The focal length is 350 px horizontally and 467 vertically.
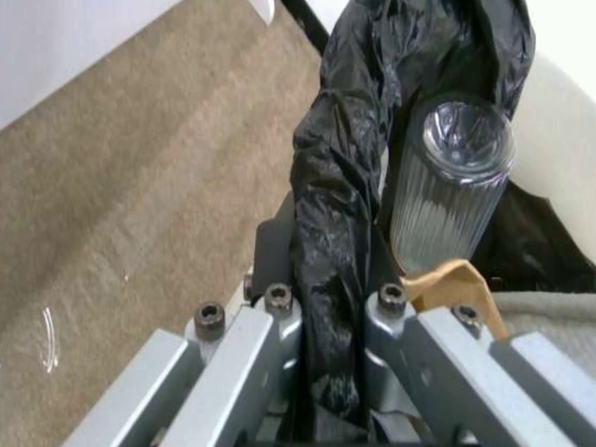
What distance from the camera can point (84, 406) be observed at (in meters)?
0.41

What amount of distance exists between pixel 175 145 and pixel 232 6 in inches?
13.68

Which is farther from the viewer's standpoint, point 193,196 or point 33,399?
point 193,196

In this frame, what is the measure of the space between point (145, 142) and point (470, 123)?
515mm

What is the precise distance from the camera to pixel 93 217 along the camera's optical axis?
46.9 cm

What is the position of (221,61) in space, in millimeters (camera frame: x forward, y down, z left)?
(711, -256, 162)

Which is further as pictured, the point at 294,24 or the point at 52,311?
the point at 294,24

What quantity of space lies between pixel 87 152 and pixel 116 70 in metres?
0.13

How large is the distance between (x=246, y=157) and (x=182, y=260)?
21.7 centimetres

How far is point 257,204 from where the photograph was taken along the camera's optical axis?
658 millimetres

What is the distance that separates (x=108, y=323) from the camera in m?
0.44

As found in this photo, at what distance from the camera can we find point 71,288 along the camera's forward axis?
430 mm

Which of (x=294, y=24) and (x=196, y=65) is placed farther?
(x=294, y=24)

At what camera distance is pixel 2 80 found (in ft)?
1.18

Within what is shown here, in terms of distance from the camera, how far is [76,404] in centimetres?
40.0

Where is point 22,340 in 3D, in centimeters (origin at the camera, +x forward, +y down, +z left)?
(38.6, 10.3, 32.4)

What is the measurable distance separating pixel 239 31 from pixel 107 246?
1.588ft

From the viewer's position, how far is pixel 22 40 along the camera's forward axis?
1.153 ft

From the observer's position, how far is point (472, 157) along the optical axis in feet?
0.52

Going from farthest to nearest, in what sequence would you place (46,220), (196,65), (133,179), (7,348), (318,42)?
(318,42), (196,65), (133,179), (46,220), (7,348)

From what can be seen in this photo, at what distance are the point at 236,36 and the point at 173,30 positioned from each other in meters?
0.16

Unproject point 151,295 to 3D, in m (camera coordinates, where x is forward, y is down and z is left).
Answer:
(0.489, 0.078, 0.213)

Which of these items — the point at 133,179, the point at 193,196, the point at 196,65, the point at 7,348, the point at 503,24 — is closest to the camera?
the point at 503,24
